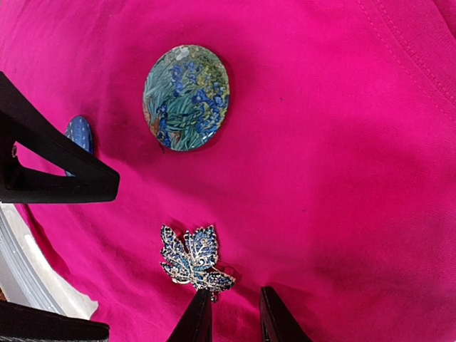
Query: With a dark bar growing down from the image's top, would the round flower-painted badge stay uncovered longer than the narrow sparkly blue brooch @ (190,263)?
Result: No
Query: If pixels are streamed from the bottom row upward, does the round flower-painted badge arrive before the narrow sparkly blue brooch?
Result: No
